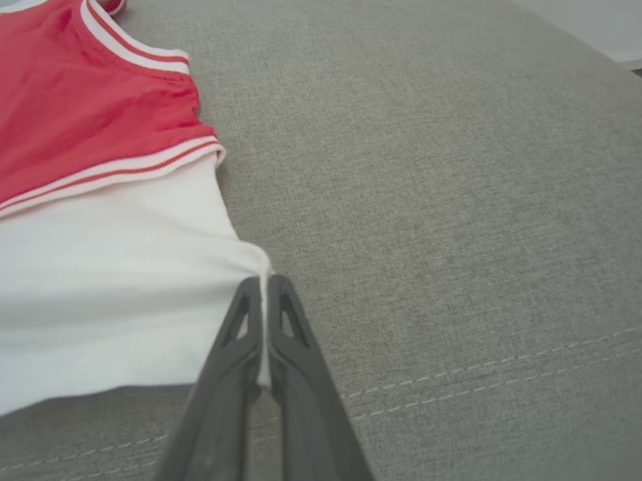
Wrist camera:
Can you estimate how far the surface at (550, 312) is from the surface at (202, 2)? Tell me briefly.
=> Roughly 31 cm.
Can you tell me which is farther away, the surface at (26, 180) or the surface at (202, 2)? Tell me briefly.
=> The farther one is the surface at (202, 2).
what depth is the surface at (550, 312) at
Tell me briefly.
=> 13 cm, roughly.
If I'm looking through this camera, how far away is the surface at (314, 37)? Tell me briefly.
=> The surface at (314, 37) sits about 24 cm away.
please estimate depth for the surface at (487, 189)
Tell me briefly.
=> The surface at (487, 189) sits about 16 cm away.
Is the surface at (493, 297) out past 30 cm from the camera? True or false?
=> False
